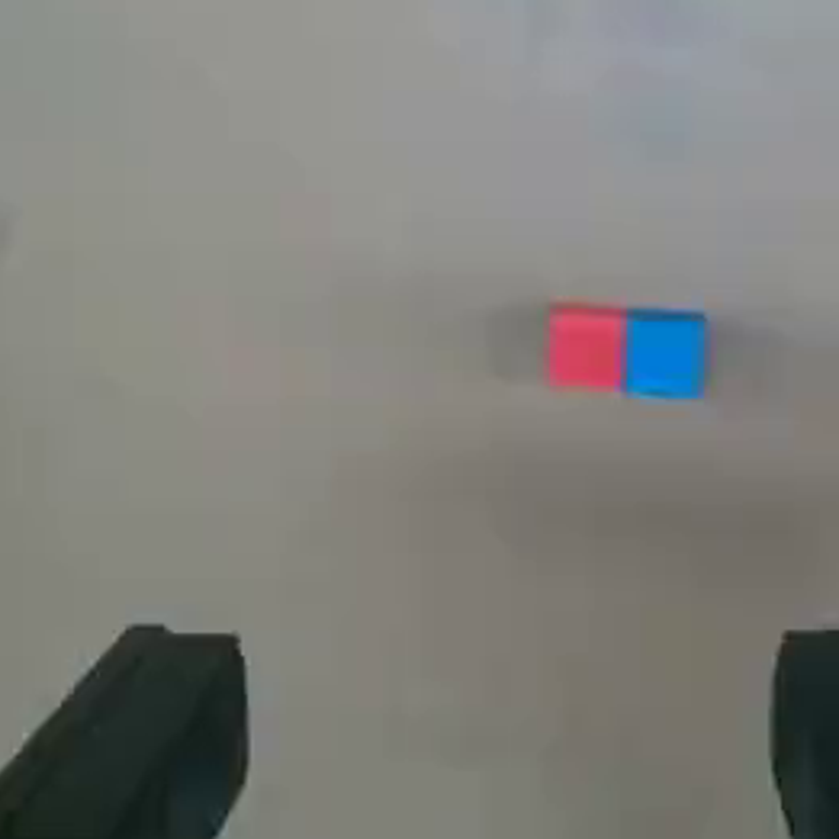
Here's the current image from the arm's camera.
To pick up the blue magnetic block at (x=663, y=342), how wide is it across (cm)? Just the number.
3.7
